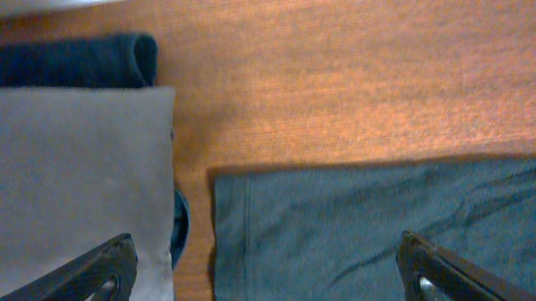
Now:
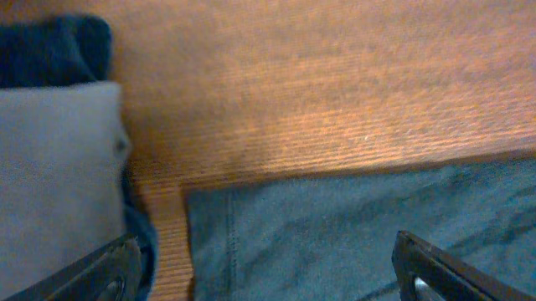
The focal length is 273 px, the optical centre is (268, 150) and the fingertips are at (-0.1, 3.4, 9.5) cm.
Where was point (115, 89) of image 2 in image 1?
[172, 93]
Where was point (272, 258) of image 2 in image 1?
[279, 232]
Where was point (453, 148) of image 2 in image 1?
[428, 150]
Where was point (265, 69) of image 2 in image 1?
[280, 81]
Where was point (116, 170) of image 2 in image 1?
[170, 159]
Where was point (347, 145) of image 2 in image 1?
[343, 143]
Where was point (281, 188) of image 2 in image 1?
[288, 176]
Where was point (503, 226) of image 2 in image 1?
[466, 213]
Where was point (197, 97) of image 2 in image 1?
[223, 101]
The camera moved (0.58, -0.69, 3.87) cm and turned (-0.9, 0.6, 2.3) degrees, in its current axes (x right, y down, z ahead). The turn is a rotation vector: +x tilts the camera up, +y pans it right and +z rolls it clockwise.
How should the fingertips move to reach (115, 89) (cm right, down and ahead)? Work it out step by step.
Same point in image 1: (172, 93)
Lens distortion: small
With the camera's turn undone = (172, 93) rotated by (0.9, -0.6, -2.3) degrees = (166, 92)
Shift in x = 166 - 115 = 51 px
Pixels from centre = 166 - 268 = -102 px
Depth = (focal length * move right - pixels from centre * move ahead) / shift = (273 * 0.58 - (-102) * 3.87) / 51 = (158.34 - (-394.74)) / 51 = 553.08 / 51 = 10.8 cm
Right of the camera = (x - centre x) * depth / focal length = (115 - 268) * 10.8 / 273 = -6.1 cm
Down from the camera = (y - centre y) * depth / focal length = (89 - 150) * 10.8 / 273 = -2.4 cm
Offset = (right, down, depth) - fingertips = (-6.1, -2.4, 10.8) - (-0.1, 3.4, 9.5) = (-6.0, -5.8, 1.3) cm
Would the fingertips close on that exact spot? no
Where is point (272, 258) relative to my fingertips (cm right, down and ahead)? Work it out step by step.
Same point in image 1: (279, 232)
Lens distortion: small
With the camera's turn undone = (279, 232) rotated by (0.9, -0.6, -2.3) degrees = (279, 227)
Shift in y = 227 - 258 = -31 px
Pixels from centre = 227 - 150 = 77 px
Depth = (focal length * move down - pixels from centre * move ahead) / shift = (273 * (-0.69) - 77 * 3.87) / (-31) = (-188.37 - 297.99) / (-31) = -486.36 / (-31) = 15.7 cm
Right of the camera = (x - centre x) * depth / focal length = (272 - 268) * 15.7 / 273 = 0.2 cm
Down from the camera = (y - centre y) * depth / focal length = (258 - 150) * 15.7 / 273 = 6.2 cm
Offset = (right, down, depth) - fingertips = (0.2, 6.2, 15.7) - (-0.1, 3.4, 9.5) = (0.3, 2.8, 6.2) cm
Would the fingertips close on that exact spot? no
